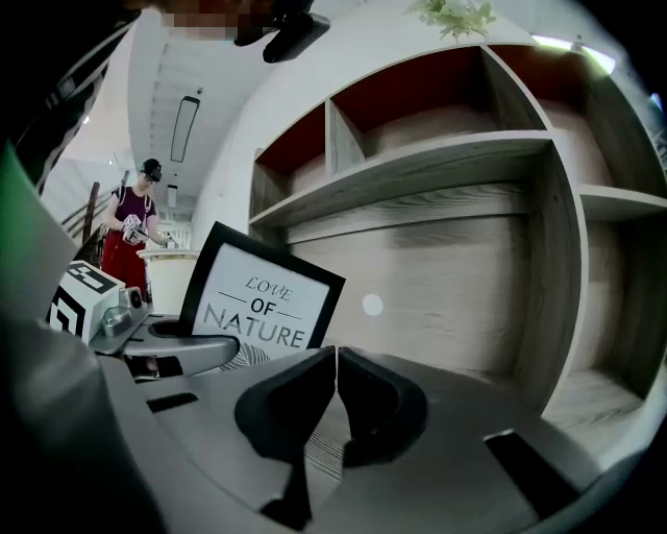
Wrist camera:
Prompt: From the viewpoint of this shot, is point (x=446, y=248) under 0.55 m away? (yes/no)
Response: yes

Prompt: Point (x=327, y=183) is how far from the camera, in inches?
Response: That's 9.7 in.

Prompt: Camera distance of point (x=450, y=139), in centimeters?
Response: About 13.4 cm.

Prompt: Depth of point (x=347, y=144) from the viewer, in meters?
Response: That's 0.290 m.

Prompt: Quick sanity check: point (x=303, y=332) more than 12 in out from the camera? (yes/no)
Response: no

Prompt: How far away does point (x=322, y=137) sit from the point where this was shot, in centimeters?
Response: Its depth is about 37.4 cm.

